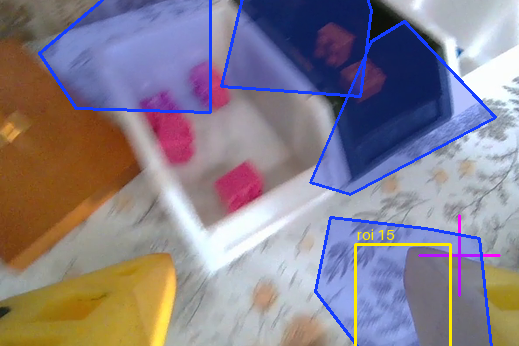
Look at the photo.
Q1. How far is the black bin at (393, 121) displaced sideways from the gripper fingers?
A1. right by 8.6 cm

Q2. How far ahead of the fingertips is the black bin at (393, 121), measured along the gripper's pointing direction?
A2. about 18.3 cm

